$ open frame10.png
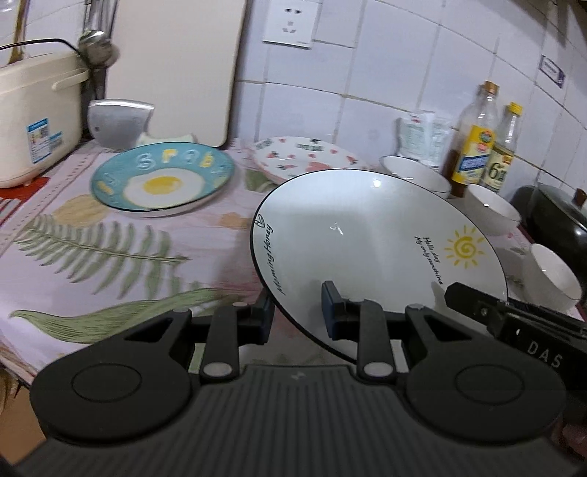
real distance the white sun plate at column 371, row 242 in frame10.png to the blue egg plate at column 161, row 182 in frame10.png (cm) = 28.4
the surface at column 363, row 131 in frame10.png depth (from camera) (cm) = 50.2
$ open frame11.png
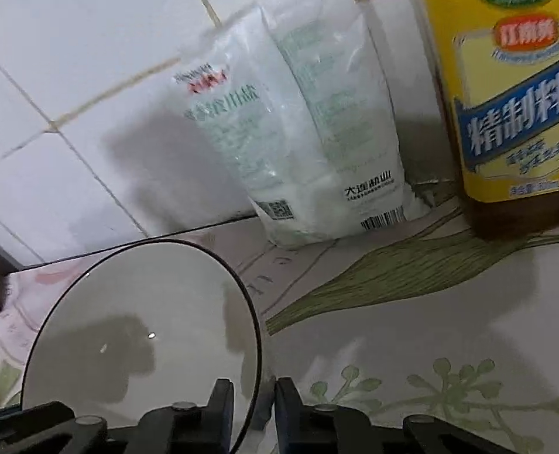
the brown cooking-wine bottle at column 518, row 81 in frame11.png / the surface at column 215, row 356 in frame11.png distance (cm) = 17.2
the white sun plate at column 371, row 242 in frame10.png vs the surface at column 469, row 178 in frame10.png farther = surface at column 469, row 178 in frame10.png
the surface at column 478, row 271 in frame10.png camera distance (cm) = 18.5
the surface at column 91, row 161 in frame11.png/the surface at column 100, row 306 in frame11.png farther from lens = surface at column 91, row 161 in frame11.png
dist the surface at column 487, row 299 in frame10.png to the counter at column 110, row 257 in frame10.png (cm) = 32.0
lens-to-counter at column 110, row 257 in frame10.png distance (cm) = 22.9
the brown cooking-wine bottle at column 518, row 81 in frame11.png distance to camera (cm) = 15.6
